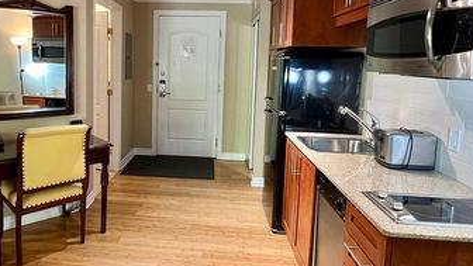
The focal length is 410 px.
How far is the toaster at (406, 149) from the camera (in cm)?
215.0
